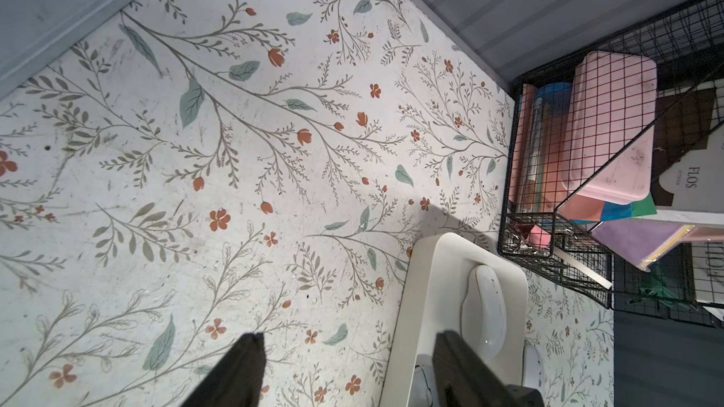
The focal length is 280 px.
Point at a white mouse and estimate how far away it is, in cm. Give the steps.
Position in the image: (483, 306)
Endpoints: (461, 313), (506, 313)
Span in pixels = 506 − 461 = 45 px
Real span ≈ 5.8 cm
Depth = focal length × real span ÷ span in pixels = 280 × 5.8 ÷ 45 = 36.1 cm
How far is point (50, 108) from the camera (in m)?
0.185
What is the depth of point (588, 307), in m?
0.555
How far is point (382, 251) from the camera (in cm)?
31.1
